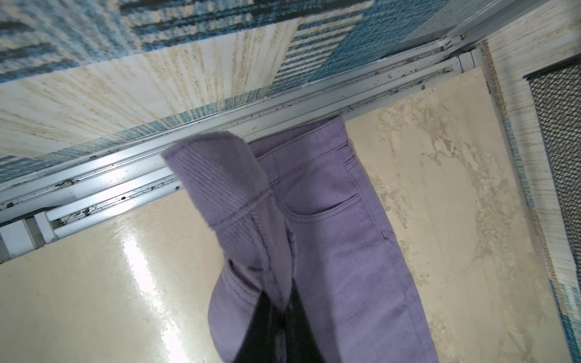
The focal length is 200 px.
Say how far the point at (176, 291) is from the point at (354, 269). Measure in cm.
Approx. 20.8 centimetres

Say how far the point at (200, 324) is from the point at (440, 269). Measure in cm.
Approx. 32.3 centimetres

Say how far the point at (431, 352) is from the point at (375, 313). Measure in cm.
Approx. 10.7 centimetres

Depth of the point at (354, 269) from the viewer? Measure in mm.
Approx. 258 millimetres

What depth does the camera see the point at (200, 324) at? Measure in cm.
Approx. 21.6 centimetres

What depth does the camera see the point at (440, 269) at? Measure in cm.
Approx. 29.0 centimetres

